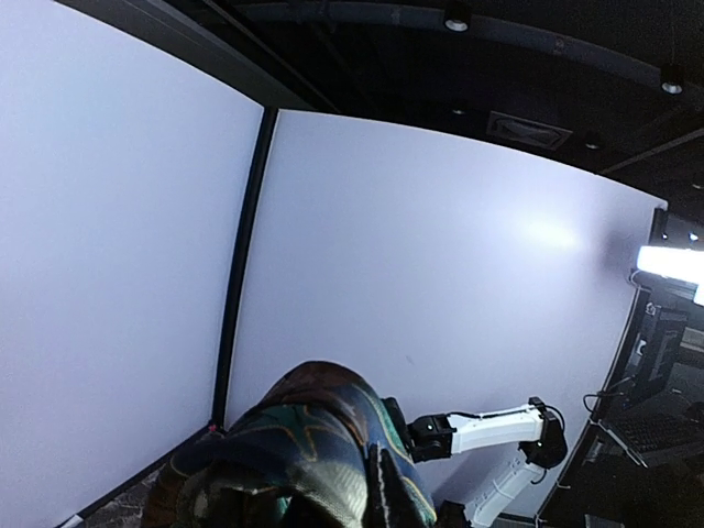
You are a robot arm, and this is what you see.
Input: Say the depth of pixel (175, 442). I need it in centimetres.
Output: 90.2
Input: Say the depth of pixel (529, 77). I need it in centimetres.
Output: 228.5
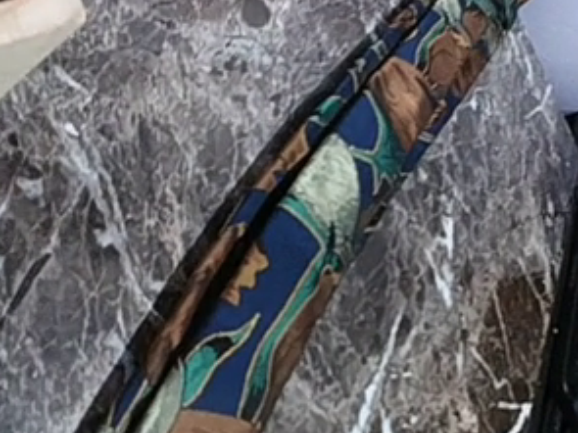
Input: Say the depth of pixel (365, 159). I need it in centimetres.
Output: 22.8
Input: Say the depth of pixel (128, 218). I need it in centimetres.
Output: 16.7
